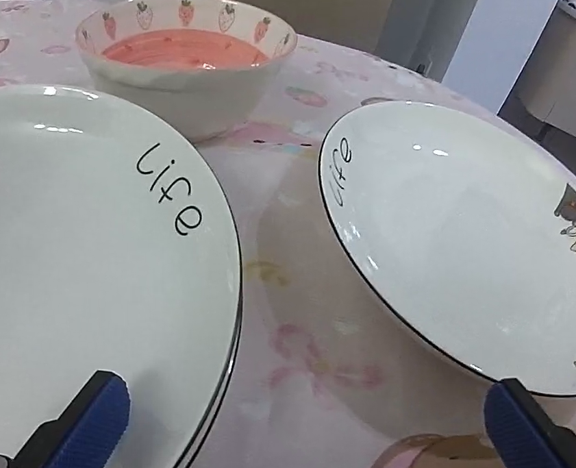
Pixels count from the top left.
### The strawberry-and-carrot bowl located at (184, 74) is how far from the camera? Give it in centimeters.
Its depth is about 17.0 centimeters.

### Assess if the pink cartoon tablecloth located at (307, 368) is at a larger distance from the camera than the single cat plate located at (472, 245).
No.

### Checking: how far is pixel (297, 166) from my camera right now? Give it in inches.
Close to 9.1 inches.

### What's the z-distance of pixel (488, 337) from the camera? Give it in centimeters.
It's roughly 18.1 centimeters from the lens.

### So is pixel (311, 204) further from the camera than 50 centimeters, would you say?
No.

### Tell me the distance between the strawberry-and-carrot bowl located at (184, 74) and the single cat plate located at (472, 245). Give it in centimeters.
About 17.6 centimeters apart.

